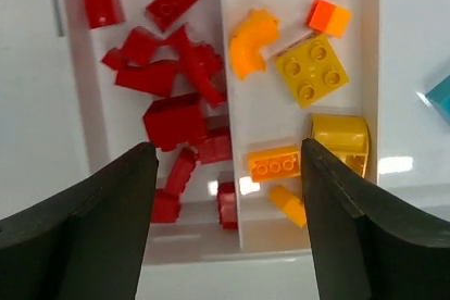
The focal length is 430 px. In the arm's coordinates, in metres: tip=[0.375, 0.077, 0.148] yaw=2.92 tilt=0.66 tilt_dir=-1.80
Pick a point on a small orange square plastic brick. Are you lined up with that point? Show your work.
Small orange square plastic brick: at (326, 17)
Going straight down, the gripper lands at: (234, 95)
Offset right in the picture: about 0.050 m
Offset up in the picture: about 0.040 m
Picture right, in the arm's axes = (cos(yaw), sin(yaw)) = (cos(2.92), sin(2.92)) = (-0.976, 0.220)
Picture up, in the arm's axes = (-sin(yaw), cos(yaw)) = (-0.220, -0.976)
Move = offset right * picture right + offset up * picture up = 0.050 * (-0.976, 0.220) + 0.040 * (-0.220, -0.976) = (-0.058, -0.028) m
Target = tip + move = (0.375, 0.077) + (-0.058, -0.028) = (0.317, 0.049) m
Length of the move = sqrt((-0.058)^2 + (-0.028)^2) = 0.064 m
Lined up (within 0.02 m)? 0.064 >= 0.02, so no
